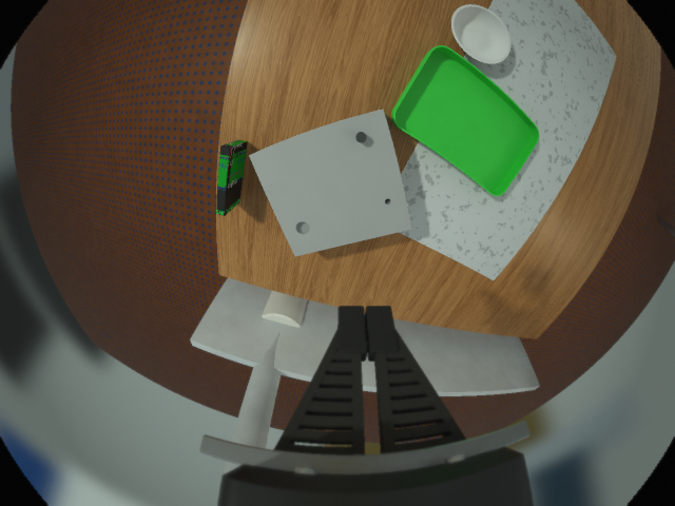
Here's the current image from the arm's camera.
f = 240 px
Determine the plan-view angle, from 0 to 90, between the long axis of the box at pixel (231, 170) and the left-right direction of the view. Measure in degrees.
74
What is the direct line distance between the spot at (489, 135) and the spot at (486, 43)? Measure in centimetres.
12.2
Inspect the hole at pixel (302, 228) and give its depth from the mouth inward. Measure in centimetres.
0.6
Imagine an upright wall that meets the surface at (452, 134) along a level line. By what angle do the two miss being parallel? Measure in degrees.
90
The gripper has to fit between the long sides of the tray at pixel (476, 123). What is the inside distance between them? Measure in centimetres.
11.3
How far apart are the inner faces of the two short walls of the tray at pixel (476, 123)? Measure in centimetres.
17.3
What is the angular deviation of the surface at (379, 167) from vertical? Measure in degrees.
90
